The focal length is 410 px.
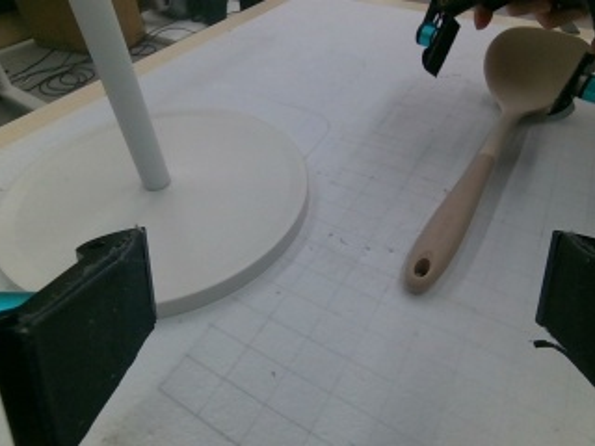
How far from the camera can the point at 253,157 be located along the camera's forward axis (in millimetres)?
308

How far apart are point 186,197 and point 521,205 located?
232mm

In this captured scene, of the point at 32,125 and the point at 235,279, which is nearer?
the point at 235,279

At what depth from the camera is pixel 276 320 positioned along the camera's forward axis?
218 mm

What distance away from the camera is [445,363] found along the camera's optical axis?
0.198 meters

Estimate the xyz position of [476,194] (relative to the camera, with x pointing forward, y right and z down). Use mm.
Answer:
(270, 121, -19)

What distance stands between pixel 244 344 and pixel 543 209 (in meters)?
0.221

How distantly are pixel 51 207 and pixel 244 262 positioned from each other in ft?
0.474

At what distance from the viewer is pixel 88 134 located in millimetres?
335

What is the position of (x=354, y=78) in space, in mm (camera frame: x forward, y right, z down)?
(426, 60, -153)

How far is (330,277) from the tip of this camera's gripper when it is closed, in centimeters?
12.7

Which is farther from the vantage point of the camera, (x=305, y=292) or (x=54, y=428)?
(x=305, y=292)

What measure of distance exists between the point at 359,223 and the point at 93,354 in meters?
0.215

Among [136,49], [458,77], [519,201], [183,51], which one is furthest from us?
[136,49]

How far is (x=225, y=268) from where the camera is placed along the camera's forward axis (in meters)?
0.231

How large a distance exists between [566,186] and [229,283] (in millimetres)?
252

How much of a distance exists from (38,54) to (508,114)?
267.8 centimetres

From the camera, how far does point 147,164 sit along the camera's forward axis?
0.267m

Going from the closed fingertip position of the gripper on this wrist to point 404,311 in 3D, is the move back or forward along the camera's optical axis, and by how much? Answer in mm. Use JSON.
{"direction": "forward", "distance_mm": 106}

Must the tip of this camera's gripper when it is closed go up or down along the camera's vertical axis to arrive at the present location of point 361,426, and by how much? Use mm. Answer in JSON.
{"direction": "down", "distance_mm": 83}

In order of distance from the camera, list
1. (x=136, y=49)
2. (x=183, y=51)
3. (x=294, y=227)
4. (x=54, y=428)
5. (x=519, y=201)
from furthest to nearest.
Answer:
(x=136, y=49) → (x=183, y=51) → (x=519, y=201) → (x=294, y=227) → (x=54, y=428)

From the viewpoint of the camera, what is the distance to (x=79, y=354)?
65mm

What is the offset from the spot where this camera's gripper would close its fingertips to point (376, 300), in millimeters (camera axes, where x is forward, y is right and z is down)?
(112, 32, 36)

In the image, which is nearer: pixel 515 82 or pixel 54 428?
pixel 54 428

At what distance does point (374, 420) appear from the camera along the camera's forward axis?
7.06 inches

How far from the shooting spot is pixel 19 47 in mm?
2355

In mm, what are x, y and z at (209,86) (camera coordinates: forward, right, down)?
(418, -91, -141)
